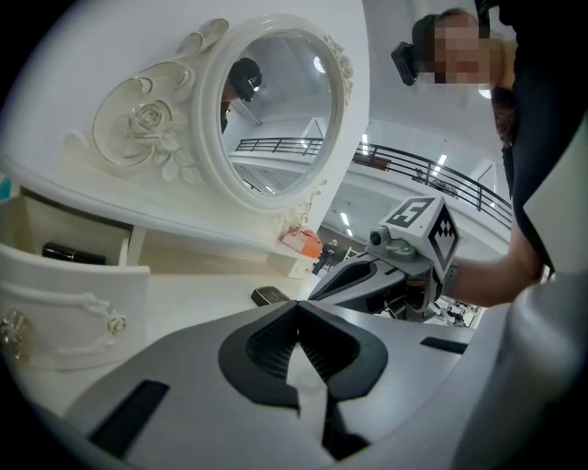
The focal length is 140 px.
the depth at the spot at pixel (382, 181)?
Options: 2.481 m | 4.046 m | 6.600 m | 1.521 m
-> 2.481 m
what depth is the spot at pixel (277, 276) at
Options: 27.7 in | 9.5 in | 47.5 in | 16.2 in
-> 16.2 in
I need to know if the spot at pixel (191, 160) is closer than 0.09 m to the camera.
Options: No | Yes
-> No
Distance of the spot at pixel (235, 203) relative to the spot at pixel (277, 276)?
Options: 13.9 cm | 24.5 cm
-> 24.5 cm
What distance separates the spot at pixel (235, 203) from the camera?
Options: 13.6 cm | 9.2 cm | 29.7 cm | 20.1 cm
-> 29.7 cm
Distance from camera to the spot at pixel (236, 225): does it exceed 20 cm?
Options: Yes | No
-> Yes
